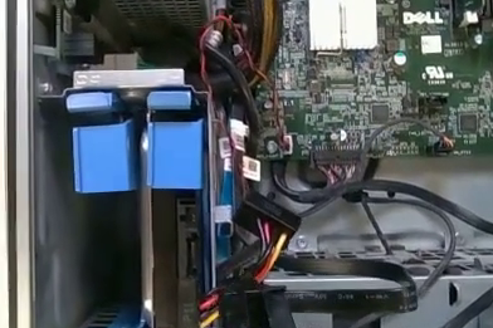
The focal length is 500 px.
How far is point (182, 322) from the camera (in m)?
0.196
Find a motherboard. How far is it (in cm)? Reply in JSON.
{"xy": [424, 15], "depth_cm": 33.2}
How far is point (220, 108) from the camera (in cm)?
28.3
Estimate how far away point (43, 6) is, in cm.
20.7
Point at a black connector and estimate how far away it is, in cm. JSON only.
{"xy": [257, 207], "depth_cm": 18.9}
